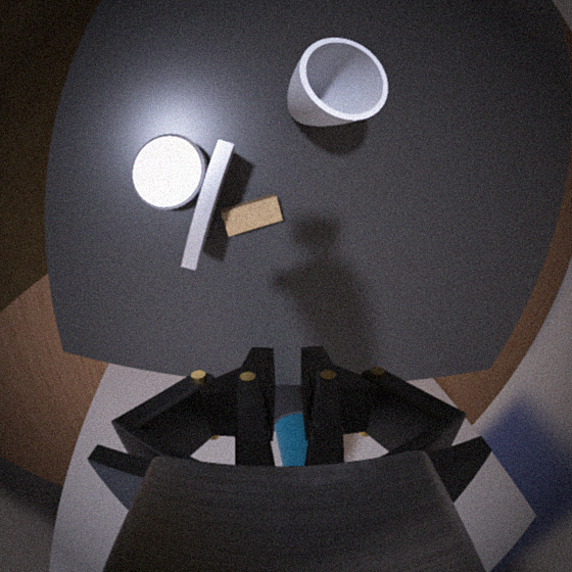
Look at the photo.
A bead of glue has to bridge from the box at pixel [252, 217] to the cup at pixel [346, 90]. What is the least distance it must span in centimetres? 8.9
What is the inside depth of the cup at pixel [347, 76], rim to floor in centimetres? 11.4
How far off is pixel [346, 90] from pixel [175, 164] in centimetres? 19.9
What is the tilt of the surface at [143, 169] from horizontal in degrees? 0
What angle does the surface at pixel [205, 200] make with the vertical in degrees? 90
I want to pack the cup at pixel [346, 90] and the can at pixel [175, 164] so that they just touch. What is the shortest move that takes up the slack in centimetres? 10.5
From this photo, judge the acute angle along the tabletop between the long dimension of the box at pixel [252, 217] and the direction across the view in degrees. 14
